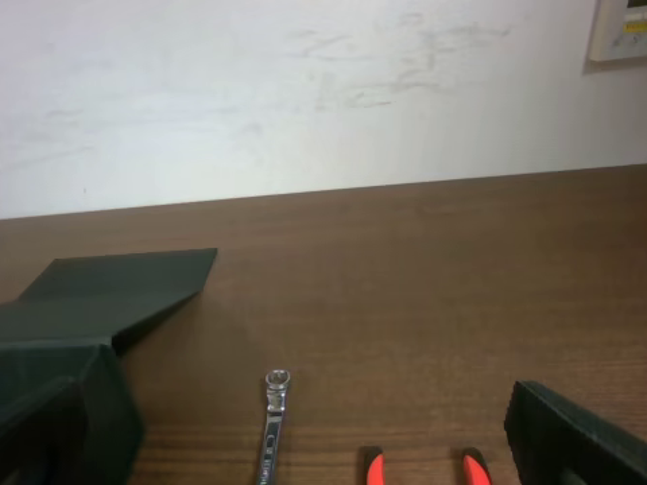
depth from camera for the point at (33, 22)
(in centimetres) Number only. 52.3
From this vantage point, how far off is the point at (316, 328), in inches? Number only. 14.6
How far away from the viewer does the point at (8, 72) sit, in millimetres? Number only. 550
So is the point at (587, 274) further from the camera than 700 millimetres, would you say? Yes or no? No.
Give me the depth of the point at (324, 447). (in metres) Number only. 0.272
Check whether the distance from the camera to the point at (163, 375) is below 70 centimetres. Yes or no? Yes.
